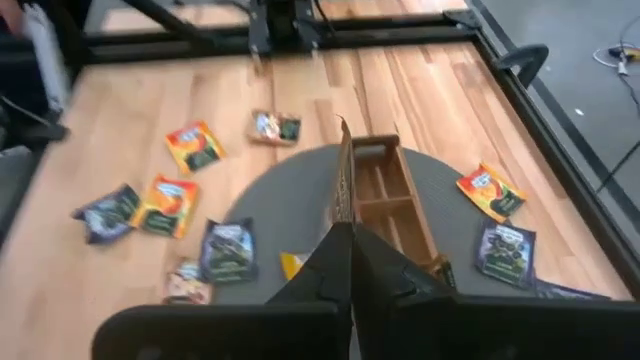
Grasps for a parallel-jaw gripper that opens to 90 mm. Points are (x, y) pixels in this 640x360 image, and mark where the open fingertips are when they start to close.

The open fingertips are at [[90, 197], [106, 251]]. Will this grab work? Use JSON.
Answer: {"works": true}

